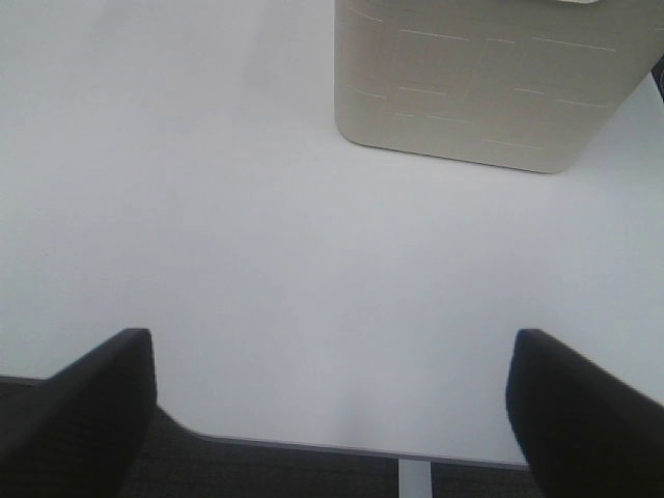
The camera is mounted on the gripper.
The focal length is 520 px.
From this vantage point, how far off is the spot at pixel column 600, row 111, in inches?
15
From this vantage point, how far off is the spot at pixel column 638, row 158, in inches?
19
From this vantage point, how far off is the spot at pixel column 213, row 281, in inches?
15
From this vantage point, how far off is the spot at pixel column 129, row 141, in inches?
18
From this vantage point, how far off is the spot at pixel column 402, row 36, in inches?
13
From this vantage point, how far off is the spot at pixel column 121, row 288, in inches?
15
